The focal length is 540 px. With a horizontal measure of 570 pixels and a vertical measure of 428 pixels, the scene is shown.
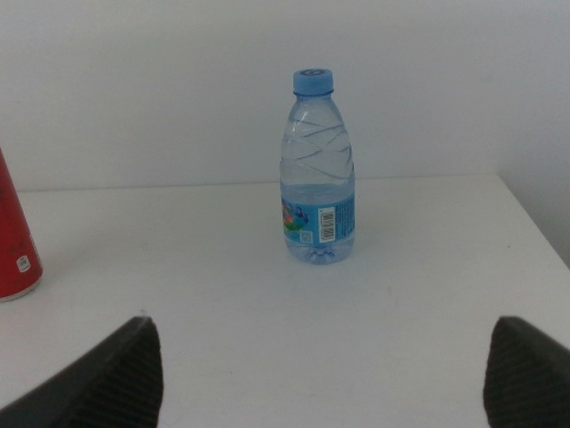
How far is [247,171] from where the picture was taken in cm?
64.9

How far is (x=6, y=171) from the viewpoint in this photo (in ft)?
1.432

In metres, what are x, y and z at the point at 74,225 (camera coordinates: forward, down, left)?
(0.578, 0.012, 0.224)

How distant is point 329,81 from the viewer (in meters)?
0.411

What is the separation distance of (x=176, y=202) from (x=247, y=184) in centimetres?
9.0

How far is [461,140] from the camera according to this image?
610 mm

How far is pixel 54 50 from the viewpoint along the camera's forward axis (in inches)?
23.22

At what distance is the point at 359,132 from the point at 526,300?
0.276m

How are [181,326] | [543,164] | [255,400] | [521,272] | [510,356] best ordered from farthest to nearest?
[543,164], [521,272], [181,326], [255,400], [510,356]

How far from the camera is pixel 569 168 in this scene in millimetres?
618

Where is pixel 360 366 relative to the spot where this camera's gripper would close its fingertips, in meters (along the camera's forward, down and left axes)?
(0.242, 0.071, -0.042)

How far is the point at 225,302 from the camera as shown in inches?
17.23

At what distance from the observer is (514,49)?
0.558 meters

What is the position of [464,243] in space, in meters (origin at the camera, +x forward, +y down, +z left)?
(0.498, 0.027, -0.168)

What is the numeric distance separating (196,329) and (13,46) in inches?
15.57

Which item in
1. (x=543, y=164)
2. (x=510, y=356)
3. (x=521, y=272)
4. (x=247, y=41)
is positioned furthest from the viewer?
(x=543, y=164)

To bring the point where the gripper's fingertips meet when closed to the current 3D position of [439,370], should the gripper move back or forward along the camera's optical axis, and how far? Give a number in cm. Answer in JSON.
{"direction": "forward", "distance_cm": 23.4}

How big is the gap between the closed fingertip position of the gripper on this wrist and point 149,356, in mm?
38

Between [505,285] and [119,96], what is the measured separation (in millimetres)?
449

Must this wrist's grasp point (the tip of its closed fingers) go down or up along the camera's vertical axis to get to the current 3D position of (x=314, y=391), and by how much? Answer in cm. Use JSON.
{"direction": "down", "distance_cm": 8.2}

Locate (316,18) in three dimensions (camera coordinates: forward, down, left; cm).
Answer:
(55.4, -20.1, -3.2)

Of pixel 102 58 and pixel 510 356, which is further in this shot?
pixel 102 58

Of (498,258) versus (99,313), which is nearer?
(99,313)

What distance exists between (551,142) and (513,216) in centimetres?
12.9

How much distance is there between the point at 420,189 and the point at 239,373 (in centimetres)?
33.6

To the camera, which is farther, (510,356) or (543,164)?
(543,164)

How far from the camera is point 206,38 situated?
1.878ft
